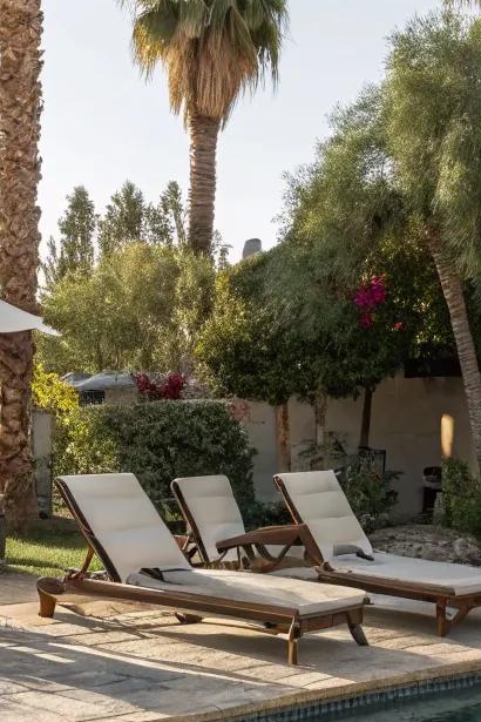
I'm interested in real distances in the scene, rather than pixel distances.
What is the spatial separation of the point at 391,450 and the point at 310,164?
223 inches

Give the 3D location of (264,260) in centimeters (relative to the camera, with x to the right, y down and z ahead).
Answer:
(33, -139, 1779)

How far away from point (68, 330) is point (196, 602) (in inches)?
1174

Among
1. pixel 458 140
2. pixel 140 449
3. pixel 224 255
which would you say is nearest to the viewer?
pixel 458 140

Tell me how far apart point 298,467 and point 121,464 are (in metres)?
4.21

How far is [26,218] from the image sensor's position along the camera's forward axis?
16.2 m

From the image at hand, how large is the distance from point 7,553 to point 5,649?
5.33 m

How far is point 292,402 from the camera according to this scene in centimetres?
2092

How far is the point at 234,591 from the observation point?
9205 millimetres

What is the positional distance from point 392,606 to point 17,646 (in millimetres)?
3463

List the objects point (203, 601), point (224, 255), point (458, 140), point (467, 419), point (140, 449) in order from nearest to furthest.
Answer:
point (203, 601) → point (458, 140) → point (140, 449) → point (467, 419) → point (224, 255)

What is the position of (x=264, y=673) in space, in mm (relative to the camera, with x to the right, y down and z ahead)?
(154, 1959, 8338)

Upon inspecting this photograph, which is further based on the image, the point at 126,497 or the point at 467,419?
the point at 467,419

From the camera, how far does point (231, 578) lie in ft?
32.0

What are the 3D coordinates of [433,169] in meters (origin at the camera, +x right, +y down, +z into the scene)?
(2.08, -2.06, 13.89)

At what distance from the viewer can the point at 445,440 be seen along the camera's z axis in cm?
1946

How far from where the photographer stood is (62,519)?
17.7 metres

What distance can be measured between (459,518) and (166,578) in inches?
199

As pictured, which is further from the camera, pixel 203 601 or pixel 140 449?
pixel 140 449

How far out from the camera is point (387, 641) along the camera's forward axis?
9.59 m

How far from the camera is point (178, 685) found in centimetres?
796

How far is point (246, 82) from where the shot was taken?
25.1 metres
